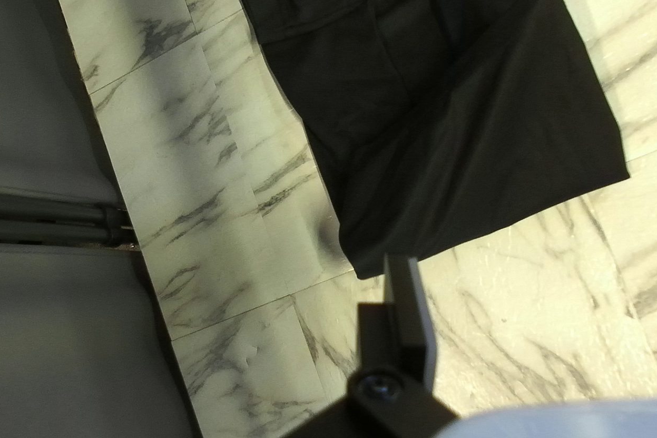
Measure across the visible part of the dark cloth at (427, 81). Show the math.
Actual span ≈ 26.6 cm
Opposite edges: (306, 131), (573, 23)
Apparent span = sqrt((573 - 306)^2 + (131 - 23)^2) = 288 px
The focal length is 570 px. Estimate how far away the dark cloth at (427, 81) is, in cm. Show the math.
Distance = focal length * actual span / apparent span = 570 * 26.6 / 288 = 52.6 cm
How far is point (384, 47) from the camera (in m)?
0.56
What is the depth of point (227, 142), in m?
0.62
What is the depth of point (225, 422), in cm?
63.4
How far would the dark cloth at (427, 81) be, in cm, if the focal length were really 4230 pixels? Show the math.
Distance = focal length * actual span / apparent span = 4230 * 26.6 / 288 = 390.7 cm
